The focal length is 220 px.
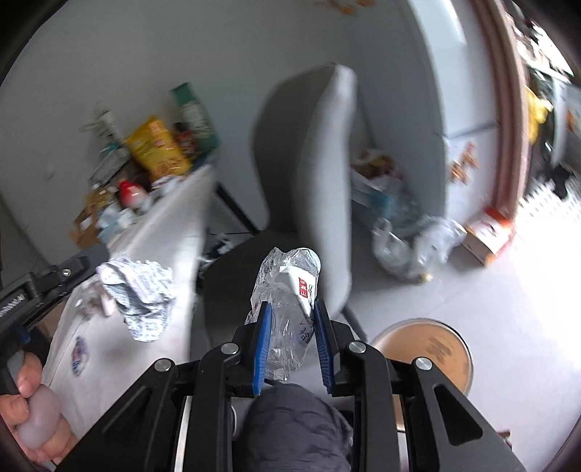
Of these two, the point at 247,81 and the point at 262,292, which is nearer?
the point at 262,292

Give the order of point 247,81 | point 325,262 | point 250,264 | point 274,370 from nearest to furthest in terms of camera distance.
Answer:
point 274,370
point 325,262
point 250,264
point 247,81

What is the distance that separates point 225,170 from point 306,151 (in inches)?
34.35

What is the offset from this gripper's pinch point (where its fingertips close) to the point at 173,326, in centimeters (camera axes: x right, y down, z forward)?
(-14.4, 5.8, 10.4)

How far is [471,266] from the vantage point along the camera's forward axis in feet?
2.545

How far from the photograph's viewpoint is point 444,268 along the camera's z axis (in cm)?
84.3

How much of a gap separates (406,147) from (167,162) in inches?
38.79

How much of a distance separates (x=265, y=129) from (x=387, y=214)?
1.975ft

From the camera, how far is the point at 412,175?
2.779 feet

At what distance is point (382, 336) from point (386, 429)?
431mm

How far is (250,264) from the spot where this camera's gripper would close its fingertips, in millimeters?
577

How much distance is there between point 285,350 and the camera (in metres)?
0.117

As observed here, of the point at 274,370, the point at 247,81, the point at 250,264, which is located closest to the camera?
the point at 274,370

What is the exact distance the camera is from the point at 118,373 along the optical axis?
18.6cm

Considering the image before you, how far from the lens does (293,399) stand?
27.6cm

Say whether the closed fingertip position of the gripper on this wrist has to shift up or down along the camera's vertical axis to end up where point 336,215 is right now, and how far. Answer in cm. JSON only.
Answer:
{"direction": "up", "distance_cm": 8.8}

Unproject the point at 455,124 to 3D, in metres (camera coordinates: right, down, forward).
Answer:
(0.556, -0.418, 0.508)

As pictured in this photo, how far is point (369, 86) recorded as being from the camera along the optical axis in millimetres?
752

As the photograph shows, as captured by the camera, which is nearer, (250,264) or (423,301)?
(250,264)

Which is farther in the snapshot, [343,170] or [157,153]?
[157,153]

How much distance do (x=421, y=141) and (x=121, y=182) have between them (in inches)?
45.89

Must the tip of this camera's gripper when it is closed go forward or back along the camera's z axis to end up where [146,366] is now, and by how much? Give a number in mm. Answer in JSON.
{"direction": "forward", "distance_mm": 53}

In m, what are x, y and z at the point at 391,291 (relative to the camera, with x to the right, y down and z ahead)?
(0.440, 0.185, 0.894)

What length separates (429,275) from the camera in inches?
32.51

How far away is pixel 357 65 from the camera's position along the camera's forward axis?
2.337 ft

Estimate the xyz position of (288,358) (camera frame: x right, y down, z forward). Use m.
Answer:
(-0.001, 0.063, 0.117)

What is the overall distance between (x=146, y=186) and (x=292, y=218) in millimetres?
711
